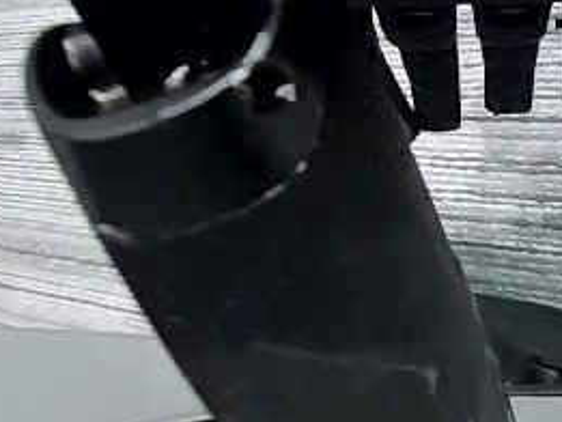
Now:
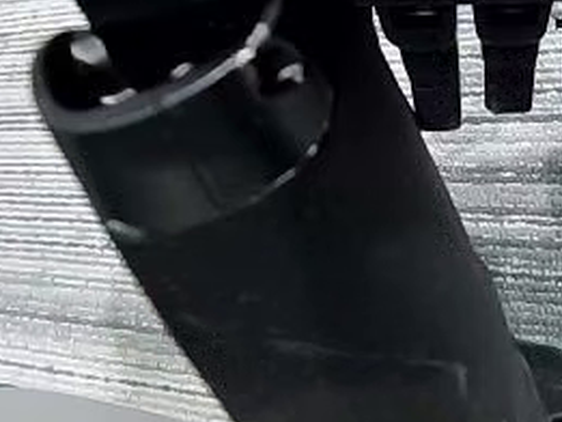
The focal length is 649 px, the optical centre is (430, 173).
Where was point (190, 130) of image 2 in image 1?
on the gripper
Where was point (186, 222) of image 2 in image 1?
on the gripper
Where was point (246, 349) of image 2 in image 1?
on the gripper
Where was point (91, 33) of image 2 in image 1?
on the gripper
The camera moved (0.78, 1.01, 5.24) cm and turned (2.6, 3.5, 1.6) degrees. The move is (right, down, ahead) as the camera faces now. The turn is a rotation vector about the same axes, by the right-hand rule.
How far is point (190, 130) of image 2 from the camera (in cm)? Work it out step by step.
Same point in image 1: it moves with the camera, so can't triangulate
Estimated depth ≈ 5.7 cm
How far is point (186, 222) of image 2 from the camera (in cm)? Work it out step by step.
Same point in image 1: it moves with the camera, so can't triangulate
Estimated depth ≈ 6.1 cm
